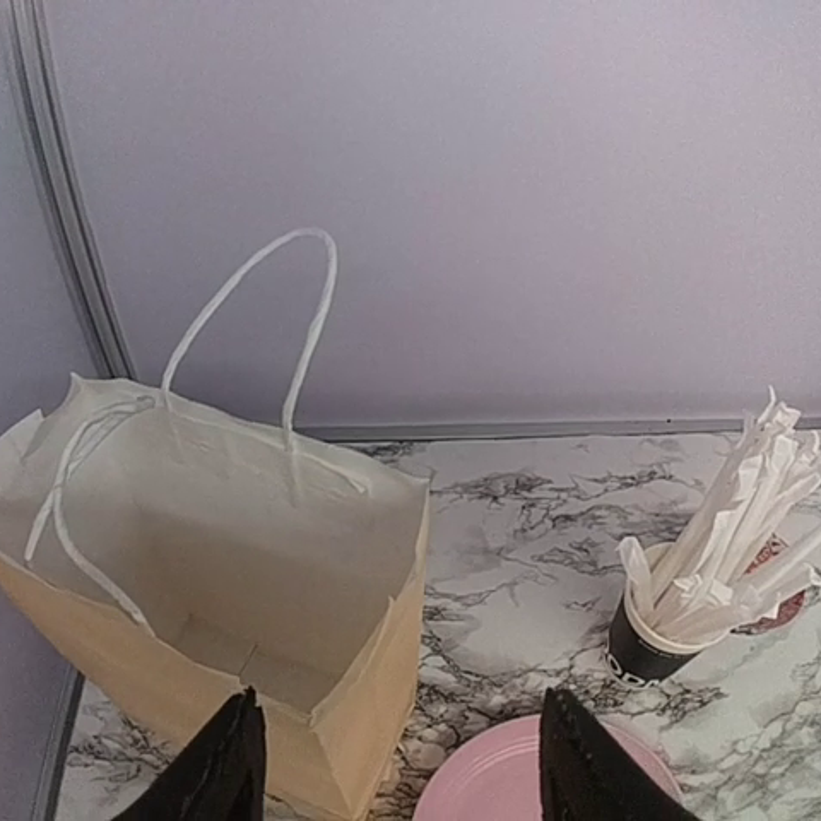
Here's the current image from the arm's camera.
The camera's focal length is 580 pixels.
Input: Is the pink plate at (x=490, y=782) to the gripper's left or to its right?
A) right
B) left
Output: A
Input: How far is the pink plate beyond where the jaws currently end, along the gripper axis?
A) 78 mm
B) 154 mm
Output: B
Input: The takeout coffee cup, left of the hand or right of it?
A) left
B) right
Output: B
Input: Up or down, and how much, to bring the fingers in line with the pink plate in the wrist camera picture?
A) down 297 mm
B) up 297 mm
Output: A
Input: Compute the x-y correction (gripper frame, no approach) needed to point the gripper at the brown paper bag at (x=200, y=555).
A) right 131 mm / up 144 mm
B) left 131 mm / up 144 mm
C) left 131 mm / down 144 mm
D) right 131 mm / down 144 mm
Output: C
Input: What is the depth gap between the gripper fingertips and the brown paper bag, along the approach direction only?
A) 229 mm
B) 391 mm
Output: A
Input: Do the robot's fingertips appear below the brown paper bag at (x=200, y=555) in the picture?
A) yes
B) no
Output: A
